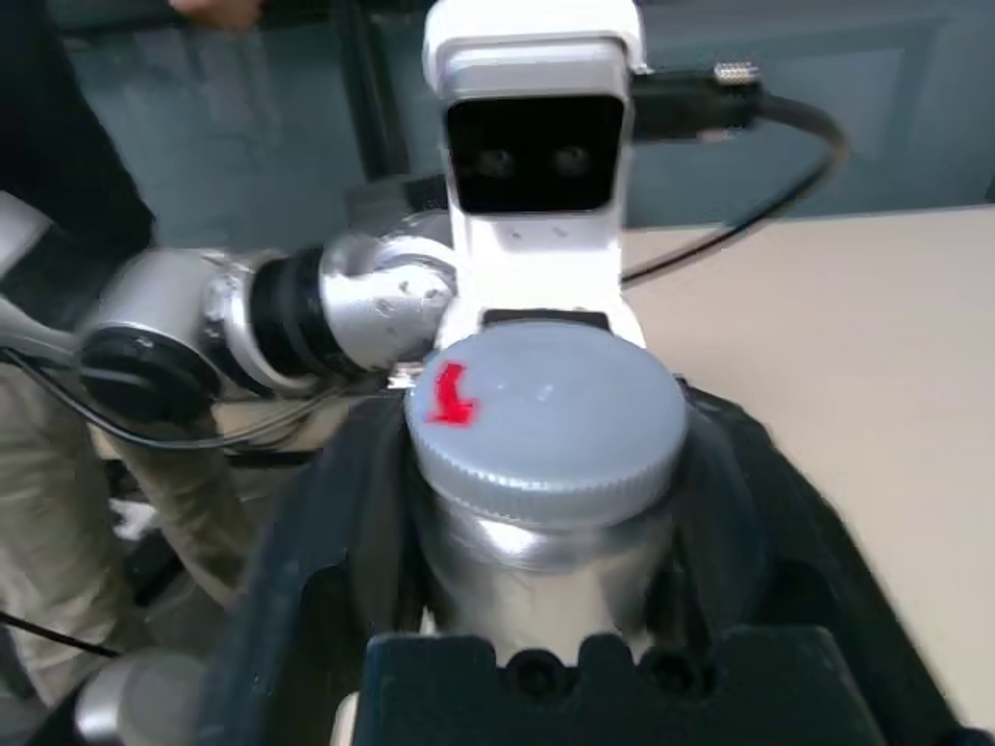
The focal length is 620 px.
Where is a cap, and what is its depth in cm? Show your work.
Position in the image: (544, 411)
Edges: (409, 427), (687, 427)
Span in the image = 687 - 409 = 278 px
Real span ≈ 4.7 cm
Depth = focal length · real span / span in the image = 620 · 4.7 / 278 = 10.5 cm
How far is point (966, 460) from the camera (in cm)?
35.3
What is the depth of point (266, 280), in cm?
28.1
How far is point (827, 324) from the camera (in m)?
0.490
